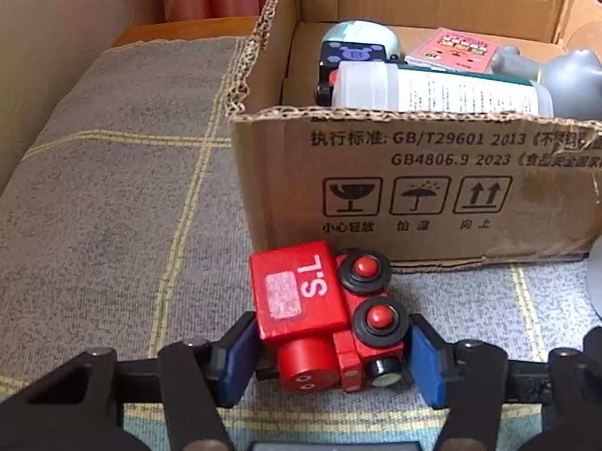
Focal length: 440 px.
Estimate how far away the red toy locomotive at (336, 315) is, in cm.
13.9
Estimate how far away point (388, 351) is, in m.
0.13
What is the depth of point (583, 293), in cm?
18.1
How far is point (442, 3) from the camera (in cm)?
33.1
